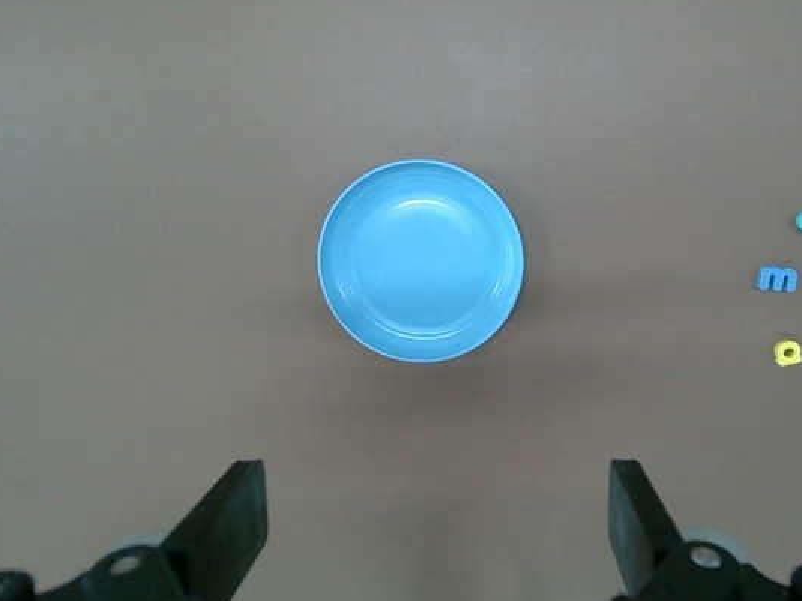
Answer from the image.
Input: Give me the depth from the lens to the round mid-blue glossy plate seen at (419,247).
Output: The camera sees the round mid-blue glossy plate seen at (419,247) at a depth of 578 mm.
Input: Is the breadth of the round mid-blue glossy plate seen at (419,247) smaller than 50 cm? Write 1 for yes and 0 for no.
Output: 1
